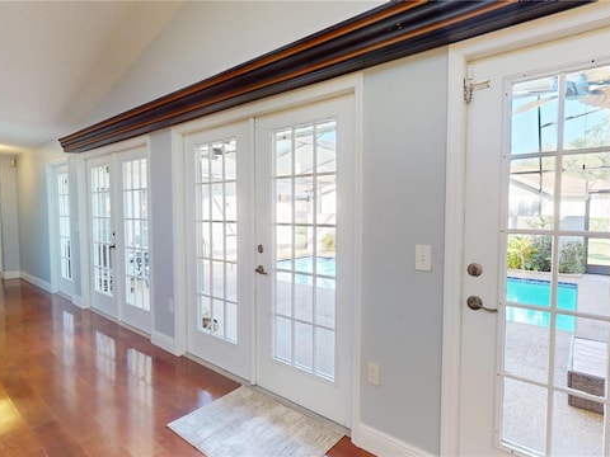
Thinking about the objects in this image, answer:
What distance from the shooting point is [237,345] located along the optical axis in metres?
2.67

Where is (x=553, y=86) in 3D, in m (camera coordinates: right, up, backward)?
(1.00, 0.57, -1.38)

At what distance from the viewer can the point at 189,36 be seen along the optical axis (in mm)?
2791

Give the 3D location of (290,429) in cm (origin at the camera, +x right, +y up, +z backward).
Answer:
(-8, -117, -203)

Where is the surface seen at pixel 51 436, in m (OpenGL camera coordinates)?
(-1.41, -1.16, -1.98)

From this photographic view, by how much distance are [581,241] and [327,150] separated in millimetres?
1302

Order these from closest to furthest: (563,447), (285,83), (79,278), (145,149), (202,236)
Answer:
(563,447) → (285,83) → (202,236) → (145,149) → (79,278)

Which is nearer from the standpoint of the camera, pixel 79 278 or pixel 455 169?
pixel 455 169

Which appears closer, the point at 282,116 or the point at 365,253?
the point at 365,253

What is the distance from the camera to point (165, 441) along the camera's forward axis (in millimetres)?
1939

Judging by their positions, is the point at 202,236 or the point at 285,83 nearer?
the point at 285,83

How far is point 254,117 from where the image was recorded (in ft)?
7.90

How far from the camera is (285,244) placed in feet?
7.59

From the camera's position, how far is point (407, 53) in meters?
1.60

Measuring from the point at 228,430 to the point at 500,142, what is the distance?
207cm

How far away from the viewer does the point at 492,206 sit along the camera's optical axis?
1493mm

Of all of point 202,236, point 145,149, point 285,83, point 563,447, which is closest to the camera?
point 563,447

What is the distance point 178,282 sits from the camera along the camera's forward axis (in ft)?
10.1

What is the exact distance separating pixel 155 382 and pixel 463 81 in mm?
2757

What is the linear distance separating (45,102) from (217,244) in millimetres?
2758

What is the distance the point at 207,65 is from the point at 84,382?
252 centimetres

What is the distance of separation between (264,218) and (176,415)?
135 centimetres

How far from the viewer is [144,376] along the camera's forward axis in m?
2.71
